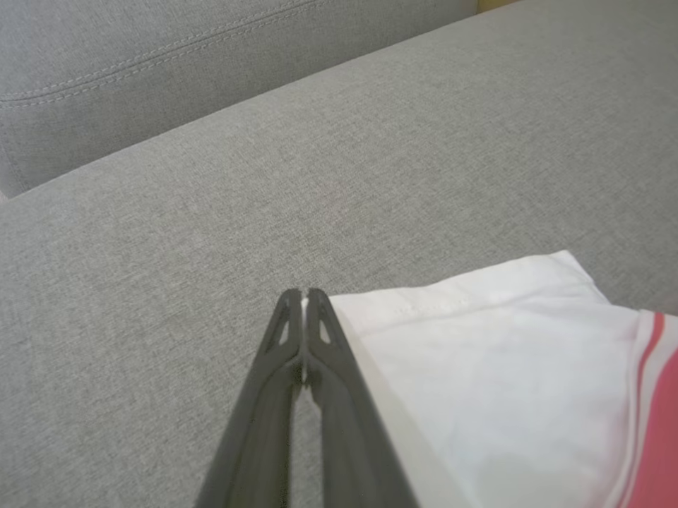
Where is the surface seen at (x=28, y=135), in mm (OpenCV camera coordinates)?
(-236, -91, 237)

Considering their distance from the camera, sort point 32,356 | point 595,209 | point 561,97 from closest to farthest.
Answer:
point 32,356, point 595,209, point 561,97

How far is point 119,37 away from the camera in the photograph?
247 millimetres

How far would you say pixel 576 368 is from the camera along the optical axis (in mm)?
138

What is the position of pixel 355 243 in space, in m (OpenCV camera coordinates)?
(0.007, -0.005, 0.162)

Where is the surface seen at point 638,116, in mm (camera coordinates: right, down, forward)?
(180, -83, 222)

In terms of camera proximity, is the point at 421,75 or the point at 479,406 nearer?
the point at 479,406

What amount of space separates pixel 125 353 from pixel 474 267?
154mm

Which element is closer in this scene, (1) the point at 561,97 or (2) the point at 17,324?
(2) the point at 17,324

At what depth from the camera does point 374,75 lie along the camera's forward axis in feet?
0.75

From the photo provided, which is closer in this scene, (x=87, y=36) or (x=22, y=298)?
(x=22, y=298)

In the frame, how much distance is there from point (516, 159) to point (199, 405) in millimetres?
195

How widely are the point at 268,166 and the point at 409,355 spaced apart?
11.5cm

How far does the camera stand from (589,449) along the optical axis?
12.3 centimetres

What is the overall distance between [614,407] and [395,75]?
0.21 meters

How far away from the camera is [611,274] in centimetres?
16.9

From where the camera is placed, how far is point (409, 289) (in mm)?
154

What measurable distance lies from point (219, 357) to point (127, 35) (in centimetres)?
26.5

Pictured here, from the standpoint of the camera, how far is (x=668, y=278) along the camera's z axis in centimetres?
17.2

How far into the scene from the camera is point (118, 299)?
137 mm

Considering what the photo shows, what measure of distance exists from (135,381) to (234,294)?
5.1cm

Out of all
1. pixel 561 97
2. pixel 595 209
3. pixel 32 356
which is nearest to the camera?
pixel 32 356

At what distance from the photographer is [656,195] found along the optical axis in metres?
0.19
